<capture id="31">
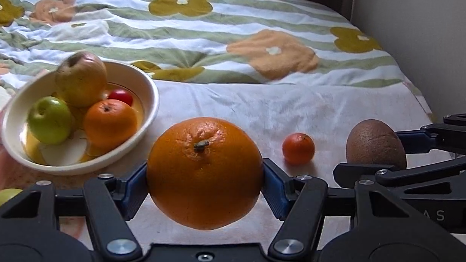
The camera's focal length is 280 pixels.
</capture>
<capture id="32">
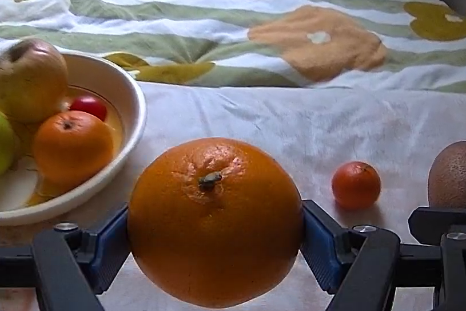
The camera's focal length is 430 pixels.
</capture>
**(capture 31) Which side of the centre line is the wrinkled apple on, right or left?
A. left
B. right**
A

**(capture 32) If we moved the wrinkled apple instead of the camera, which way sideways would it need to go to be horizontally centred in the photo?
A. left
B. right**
B

